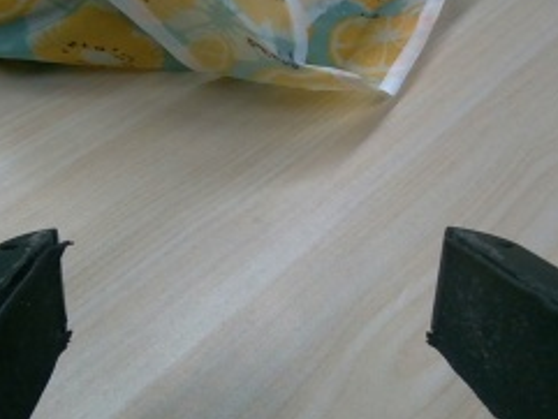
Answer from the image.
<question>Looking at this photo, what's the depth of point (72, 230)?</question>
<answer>Point (72, 230) is at a depth of 15.5 cm.</answer>
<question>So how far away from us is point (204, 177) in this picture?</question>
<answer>The depth of point (204, 177) is 17.5 cm.</answer>
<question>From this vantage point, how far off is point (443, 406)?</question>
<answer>From where the picture was taken, point (443, 406) is about 14.0 cm away.</answer>
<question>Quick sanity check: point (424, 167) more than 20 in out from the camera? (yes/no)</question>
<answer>no</answer>
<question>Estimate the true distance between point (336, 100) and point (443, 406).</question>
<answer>As the crow flies, point (336, 100) to point (443, 406) is 11.8 cm.</answer>
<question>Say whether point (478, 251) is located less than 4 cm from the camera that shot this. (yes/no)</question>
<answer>no</answer>
